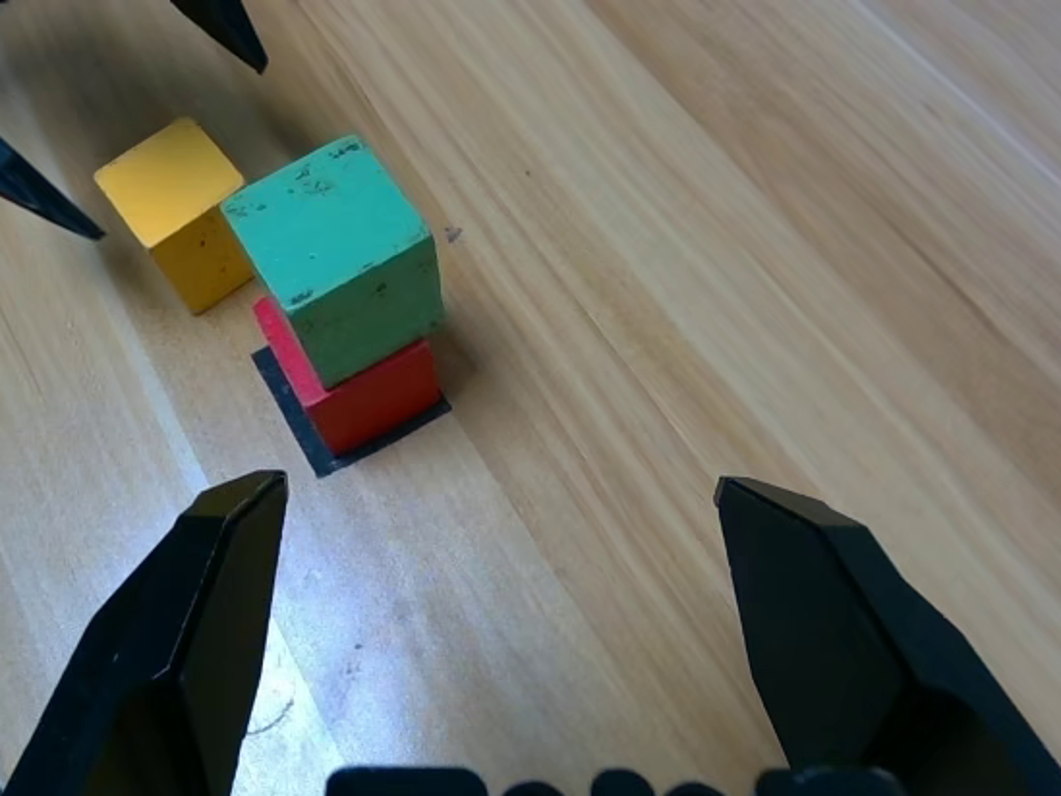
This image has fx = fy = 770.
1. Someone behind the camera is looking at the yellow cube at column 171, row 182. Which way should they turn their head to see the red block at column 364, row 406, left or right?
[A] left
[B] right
B
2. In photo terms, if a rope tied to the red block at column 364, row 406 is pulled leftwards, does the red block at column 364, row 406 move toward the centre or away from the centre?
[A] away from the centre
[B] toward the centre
A
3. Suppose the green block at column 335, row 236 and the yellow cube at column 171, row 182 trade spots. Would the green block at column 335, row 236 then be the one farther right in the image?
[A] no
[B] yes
A
